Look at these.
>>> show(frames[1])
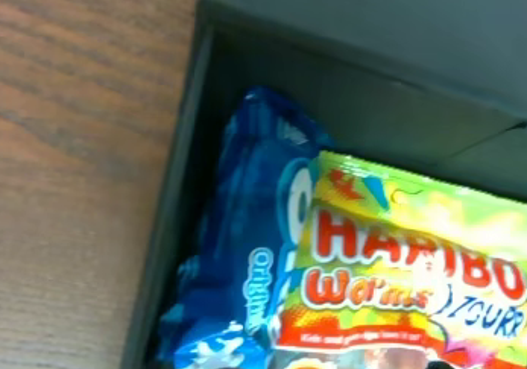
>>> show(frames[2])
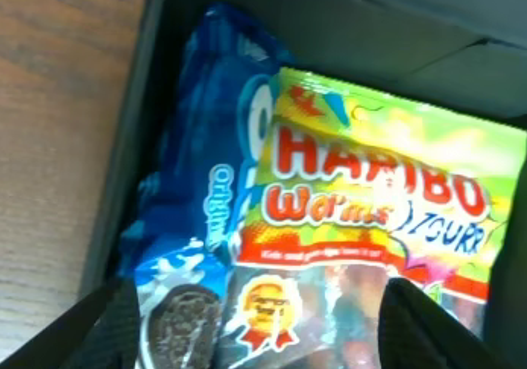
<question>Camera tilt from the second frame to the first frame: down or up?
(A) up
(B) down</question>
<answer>A</answer>
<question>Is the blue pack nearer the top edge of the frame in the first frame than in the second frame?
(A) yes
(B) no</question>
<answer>B</answer>
